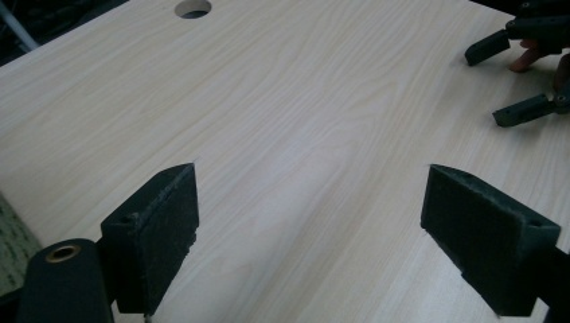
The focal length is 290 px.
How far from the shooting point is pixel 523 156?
0.877 ft

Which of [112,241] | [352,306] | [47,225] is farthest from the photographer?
[47,225]

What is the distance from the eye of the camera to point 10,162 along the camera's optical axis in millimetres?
260

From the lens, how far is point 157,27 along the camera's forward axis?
1.199 ft

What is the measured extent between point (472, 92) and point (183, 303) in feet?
1.115

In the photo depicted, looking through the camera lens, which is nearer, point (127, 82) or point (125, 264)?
point (125, 264)

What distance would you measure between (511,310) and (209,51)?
0.349 metres

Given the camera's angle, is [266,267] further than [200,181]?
No

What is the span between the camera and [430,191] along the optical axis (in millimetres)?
92

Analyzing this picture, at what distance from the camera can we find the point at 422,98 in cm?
30.4

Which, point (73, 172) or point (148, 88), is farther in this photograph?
point (148, 88)

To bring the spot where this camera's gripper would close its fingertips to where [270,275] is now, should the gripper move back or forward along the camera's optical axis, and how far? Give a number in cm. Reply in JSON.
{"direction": "forward", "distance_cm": 9.8}

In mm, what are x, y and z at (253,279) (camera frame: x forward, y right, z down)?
(210, -23, 85)

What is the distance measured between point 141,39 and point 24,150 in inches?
6.91

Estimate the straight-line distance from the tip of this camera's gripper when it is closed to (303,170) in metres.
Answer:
0.144

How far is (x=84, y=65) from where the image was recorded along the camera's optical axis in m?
0.329

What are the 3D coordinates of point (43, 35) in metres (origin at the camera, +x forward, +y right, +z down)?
(1.399, -1.166, -0.609)

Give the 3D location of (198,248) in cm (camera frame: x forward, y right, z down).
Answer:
(22.1, -6.6, 6.6)

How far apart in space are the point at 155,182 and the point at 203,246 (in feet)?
0.504

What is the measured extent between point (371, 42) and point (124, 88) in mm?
288

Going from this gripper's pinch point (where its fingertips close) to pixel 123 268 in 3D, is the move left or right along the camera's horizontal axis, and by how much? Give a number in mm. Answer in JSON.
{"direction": "left", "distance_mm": 46}

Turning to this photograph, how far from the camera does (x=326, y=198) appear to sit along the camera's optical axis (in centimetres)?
24.4

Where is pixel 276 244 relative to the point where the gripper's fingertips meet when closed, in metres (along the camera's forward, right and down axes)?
(0.110, -0.016, 0.056)

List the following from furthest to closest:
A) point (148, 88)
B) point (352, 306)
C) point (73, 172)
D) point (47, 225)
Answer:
point (148, 88), point (73, 172), point (47, 225), point (352, 306)

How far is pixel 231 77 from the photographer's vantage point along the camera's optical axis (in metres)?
0.319

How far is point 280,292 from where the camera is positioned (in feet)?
0.675

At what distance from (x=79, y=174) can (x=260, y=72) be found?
20.1 cm
